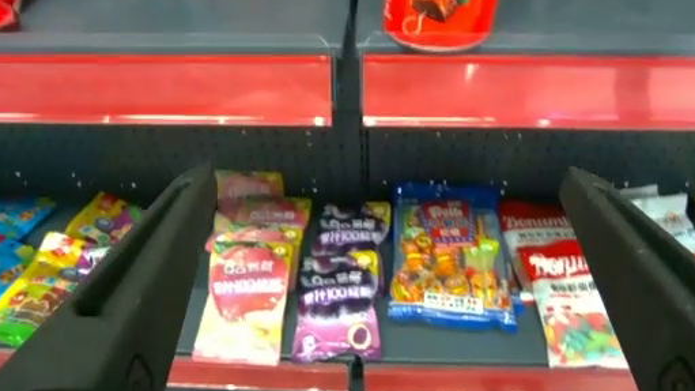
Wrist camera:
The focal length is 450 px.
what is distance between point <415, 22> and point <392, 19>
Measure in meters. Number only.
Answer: 0.017
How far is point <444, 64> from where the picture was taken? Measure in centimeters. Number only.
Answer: 24.3
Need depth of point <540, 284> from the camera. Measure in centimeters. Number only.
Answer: 57.0
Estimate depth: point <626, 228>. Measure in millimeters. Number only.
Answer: 96
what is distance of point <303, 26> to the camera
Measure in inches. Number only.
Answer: 10.7
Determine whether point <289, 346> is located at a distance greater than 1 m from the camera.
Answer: no
